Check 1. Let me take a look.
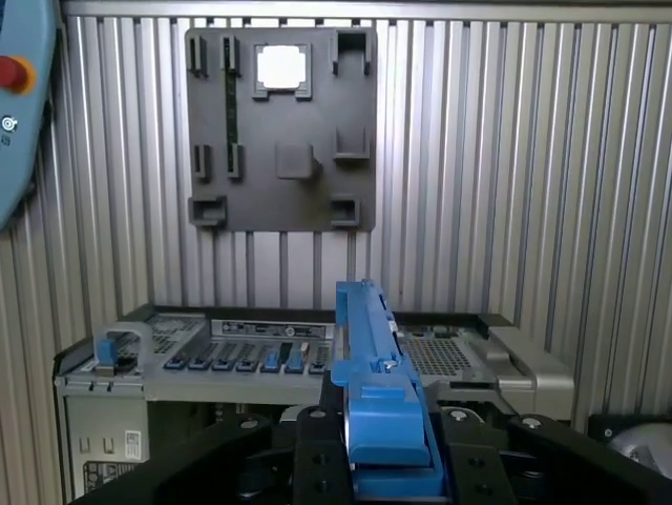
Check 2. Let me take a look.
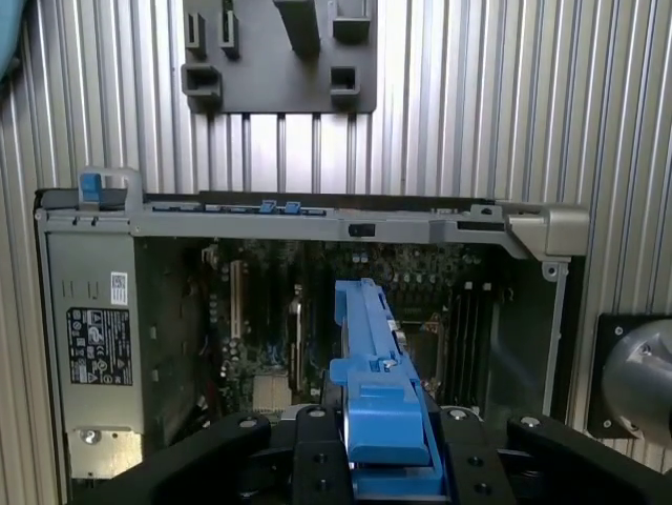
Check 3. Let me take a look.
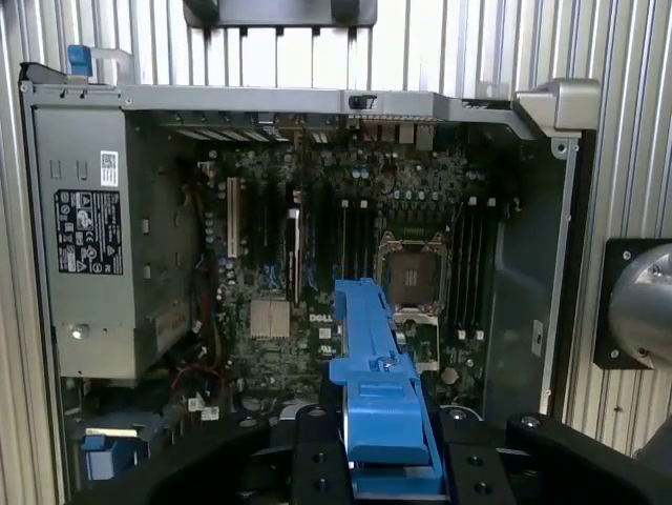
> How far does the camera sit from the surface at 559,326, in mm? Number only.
335
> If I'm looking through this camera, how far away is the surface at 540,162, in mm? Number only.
359
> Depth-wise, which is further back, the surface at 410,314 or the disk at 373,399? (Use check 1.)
surface at 410,314
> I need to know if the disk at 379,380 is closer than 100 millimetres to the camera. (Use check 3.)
Nope.
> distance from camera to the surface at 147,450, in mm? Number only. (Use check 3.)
361
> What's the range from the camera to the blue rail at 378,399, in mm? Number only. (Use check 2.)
113
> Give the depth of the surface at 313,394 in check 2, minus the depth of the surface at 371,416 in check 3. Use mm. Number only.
389
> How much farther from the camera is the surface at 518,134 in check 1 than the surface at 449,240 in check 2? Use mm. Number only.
140
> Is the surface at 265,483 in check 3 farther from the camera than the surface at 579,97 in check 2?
Nope.
